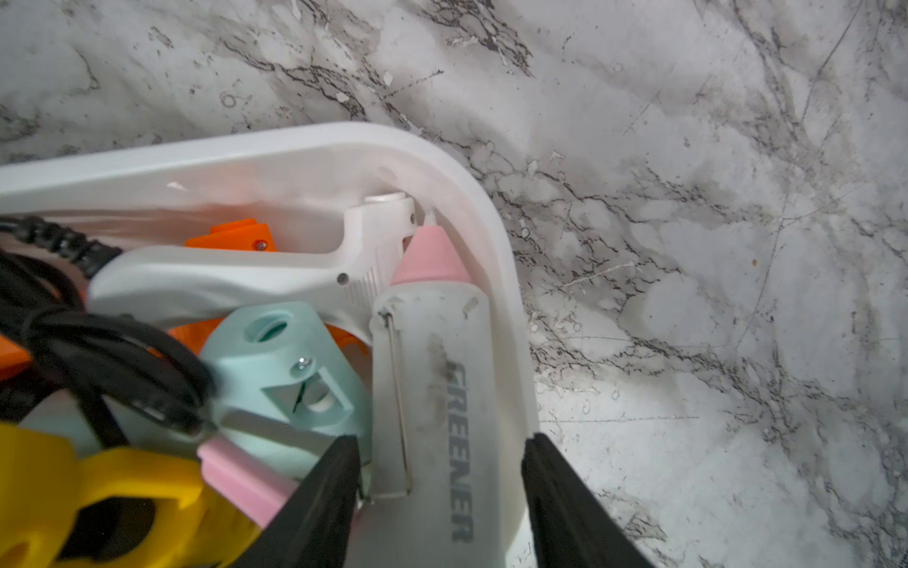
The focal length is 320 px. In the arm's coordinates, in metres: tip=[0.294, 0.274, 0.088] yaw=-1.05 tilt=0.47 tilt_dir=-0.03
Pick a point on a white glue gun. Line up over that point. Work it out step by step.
White glue gun: at (175, 287)
Spot straight below the gripper: (408, 367)
Offset right in the picture ≈ -0.080 m
Offset up in the picture ≈ 0.047 m
Picture right, in the arm's axes = (cos(yaw), sin(yaw)) = (cos(-1.05), sin(-1.05)) = (0.498, -0.867)
Picture up, in the arm's axes = (-sin(yaw), cos(yaw)) = (0.867, 0.498)
Move = offset right × picture right + offset up × picture up = -0.080 × (0.498, -0.867) + 0.047 × (0.867, 0.498) = (0.001, 0.093) m
Target = tip + move = (0.294, 0.274) + (0.001, 0.093) = (0.295, 0.367) m
Distance to move = √(0.001² + 0.093²) = 0.093 m
Lined up to begin with (within 0.02 m)? 0.093 ≥ 0.02, so no
